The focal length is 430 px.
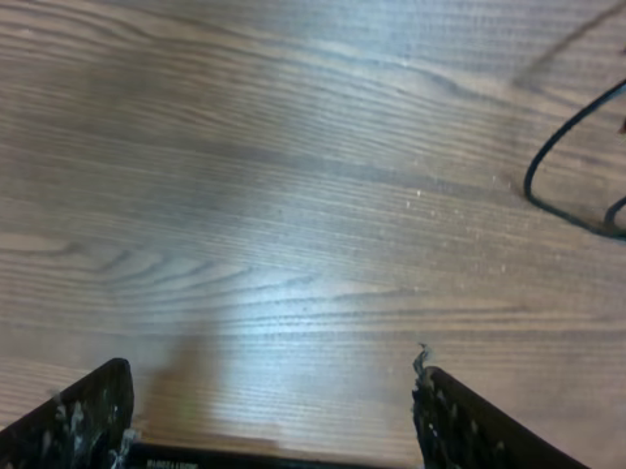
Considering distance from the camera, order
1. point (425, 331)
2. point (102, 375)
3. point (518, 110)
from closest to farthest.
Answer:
point (102, 375), point (518, 110), point (425, 331)

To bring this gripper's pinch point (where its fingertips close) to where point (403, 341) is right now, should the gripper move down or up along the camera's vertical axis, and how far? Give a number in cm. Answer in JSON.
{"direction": "down", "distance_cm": 5.7}

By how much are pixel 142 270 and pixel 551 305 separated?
13.00 inches

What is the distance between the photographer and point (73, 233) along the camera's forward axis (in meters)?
0.296

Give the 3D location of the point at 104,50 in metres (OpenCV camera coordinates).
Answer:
(-0.128, -0.114, 0.250)

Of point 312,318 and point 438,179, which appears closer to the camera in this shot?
point 438,179

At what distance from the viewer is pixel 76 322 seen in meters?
0.327

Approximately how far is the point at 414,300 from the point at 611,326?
0.176m

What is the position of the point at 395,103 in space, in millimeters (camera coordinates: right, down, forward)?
(54, -86, 282)

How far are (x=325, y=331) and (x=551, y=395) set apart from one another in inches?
8.91

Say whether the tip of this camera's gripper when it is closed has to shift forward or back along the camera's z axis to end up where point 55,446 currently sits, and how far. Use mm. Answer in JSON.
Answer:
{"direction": "back", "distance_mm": 34}

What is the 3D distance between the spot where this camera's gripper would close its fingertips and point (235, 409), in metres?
0.318

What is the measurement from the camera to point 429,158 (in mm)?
300

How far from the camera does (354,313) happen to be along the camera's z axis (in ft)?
1.142

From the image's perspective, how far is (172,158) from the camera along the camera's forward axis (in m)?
0.282

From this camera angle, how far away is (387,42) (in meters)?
0.266

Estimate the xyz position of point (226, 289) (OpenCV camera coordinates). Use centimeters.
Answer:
(-6.8, 4.3, 32.8)

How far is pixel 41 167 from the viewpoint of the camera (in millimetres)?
275

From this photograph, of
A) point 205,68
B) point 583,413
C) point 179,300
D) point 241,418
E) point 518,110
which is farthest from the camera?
point 583,413

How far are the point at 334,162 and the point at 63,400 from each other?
246 mm

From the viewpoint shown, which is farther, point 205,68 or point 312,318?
point 312,318

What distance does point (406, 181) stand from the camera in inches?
12.01

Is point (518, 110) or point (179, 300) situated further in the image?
point (179, 300)

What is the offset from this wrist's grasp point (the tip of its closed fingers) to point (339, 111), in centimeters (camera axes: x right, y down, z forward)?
(2.5, -11.5, 18.6)

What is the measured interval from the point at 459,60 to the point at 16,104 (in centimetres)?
28.5

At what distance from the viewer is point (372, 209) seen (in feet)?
1.023

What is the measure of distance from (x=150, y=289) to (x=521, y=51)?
0.306m
